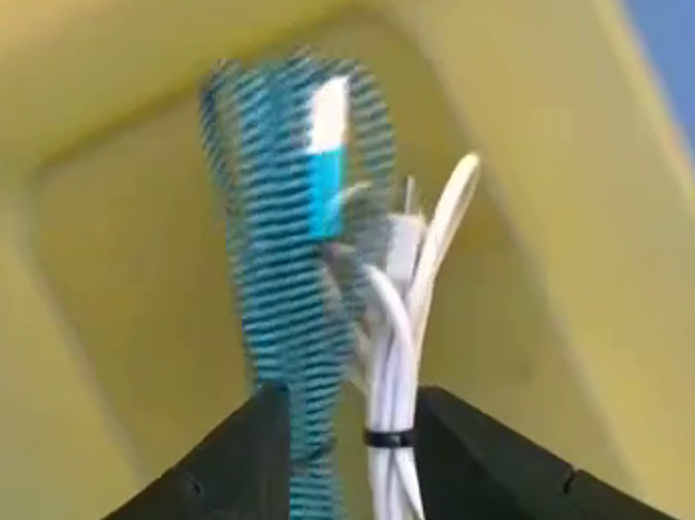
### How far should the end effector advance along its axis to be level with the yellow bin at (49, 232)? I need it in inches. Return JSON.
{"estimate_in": 2.6}

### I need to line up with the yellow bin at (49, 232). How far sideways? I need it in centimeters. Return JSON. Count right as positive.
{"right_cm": -7.4}

